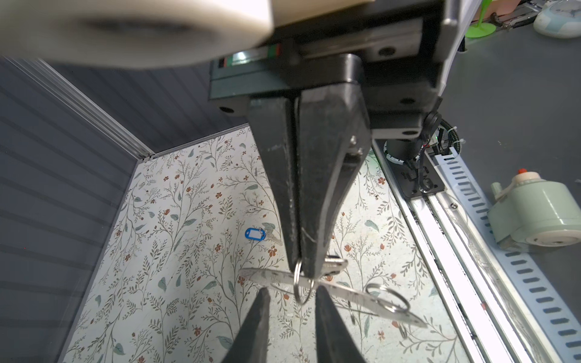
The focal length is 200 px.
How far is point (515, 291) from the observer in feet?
0.896

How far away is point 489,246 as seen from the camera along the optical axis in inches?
12.01

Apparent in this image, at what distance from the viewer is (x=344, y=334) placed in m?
0.067

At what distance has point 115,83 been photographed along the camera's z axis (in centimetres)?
55.5

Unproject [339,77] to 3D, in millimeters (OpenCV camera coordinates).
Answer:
(17, -34, 71)

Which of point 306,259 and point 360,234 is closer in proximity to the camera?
point 306,259

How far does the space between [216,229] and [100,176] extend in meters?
0.427

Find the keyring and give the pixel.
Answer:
(297, 279)

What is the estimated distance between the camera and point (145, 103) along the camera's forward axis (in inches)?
23.89

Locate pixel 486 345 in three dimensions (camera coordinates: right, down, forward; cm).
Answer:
(24.8, 19.4, 25.8)

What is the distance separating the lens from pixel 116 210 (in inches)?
24.42

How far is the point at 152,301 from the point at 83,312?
0.597 feet

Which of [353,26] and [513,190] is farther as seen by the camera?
[513,190]

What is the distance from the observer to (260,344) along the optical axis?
6.9 cm

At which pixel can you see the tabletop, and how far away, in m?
(176,220), 0.510 m

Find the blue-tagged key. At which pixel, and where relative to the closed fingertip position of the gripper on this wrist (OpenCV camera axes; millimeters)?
(254, 234), offset (-74, 53, 332)

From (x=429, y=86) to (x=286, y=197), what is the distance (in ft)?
0.239

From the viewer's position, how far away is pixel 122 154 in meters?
0.678

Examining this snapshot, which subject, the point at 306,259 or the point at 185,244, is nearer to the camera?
the point at 306,259

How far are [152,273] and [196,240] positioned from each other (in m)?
0.114
